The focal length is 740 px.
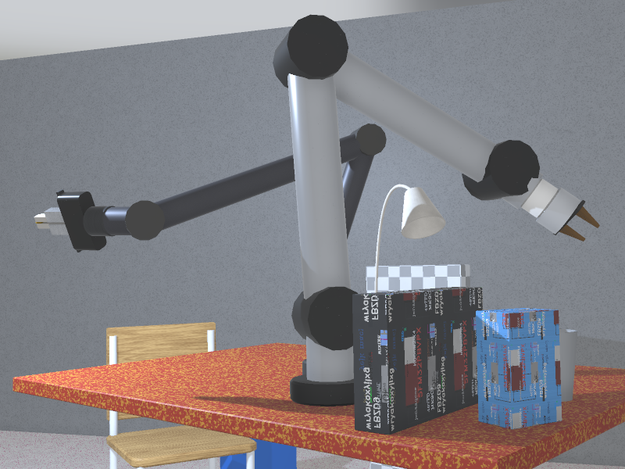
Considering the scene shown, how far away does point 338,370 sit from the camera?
4.010ft

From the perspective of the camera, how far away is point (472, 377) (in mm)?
1183

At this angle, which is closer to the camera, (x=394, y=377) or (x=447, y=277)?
(x=394, y=377)

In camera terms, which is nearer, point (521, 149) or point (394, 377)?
point (394, 377)

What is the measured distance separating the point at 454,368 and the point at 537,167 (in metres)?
0.466

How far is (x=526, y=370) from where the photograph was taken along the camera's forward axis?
1022mm

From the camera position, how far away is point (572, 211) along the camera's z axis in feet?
4.503

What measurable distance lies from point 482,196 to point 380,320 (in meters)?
0.555

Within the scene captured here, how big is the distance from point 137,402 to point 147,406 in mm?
29

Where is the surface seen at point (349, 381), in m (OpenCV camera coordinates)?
(0.061, 0.241, 1.225)

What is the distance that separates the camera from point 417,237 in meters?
1.618

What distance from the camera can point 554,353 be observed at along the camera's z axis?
1.051 metres

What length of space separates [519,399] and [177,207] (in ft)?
2.094

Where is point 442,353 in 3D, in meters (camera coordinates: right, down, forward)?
(0.194, 0.177, 1.108)

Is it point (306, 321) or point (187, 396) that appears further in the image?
point (187, 396)

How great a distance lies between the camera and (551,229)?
1.403 m

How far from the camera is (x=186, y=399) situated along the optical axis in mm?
1282
